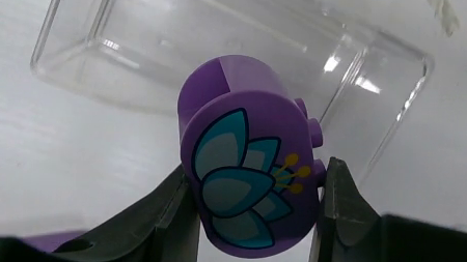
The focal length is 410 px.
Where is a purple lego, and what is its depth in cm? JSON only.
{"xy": [249, 138], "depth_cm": 11.3}
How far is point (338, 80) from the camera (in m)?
0.250
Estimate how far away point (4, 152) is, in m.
0.238
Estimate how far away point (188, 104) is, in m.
0.134
